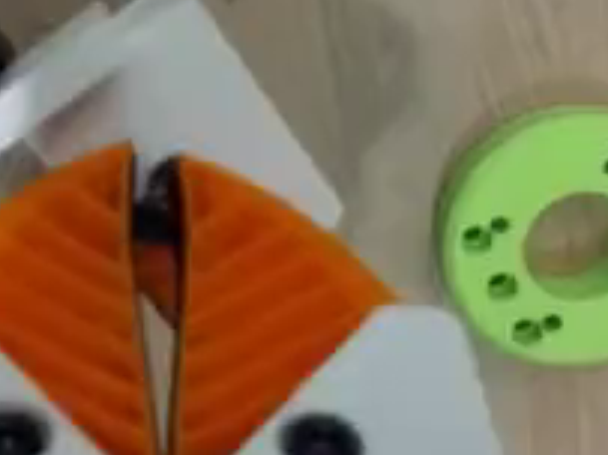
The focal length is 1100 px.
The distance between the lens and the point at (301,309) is 7 inches.
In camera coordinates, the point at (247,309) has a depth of 7 inches.
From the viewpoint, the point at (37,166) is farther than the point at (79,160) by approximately 7 inches.
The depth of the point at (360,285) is 7 inches.
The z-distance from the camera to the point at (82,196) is 7 inches.
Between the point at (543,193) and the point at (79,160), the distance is 9 inches.
